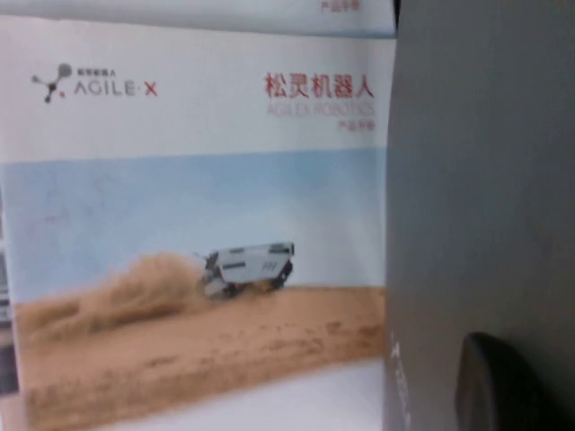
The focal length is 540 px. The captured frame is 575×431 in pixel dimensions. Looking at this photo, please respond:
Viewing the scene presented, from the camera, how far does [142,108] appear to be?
0.261m

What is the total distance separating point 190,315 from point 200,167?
0.254ft

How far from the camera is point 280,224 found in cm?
29.9

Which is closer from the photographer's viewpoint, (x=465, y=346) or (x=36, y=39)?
(x=465, y=346)

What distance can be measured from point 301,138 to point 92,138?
10.8cm

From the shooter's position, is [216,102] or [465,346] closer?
[465,346]

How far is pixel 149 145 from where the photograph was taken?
10.41 inches

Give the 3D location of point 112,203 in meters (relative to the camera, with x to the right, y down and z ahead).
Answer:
(-0.080, -0.009, 0.261)

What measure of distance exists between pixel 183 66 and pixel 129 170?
0.188 ft

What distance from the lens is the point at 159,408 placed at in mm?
283

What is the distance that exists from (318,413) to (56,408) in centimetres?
14.6

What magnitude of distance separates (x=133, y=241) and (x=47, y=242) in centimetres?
3.8

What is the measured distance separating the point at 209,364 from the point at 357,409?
0.103 meters

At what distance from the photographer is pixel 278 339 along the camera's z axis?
30.7 centimetres

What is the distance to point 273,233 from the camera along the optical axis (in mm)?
298

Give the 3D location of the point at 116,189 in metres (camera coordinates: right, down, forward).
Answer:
(-0.078, -0.016, 0.261)

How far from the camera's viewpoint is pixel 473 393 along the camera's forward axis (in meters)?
0.102

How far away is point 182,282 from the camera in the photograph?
280mm

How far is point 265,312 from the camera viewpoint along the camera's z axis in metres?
0.302

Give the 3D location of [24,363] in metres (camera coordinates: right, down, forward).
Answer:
(-0.119, 0.065, 0.254)
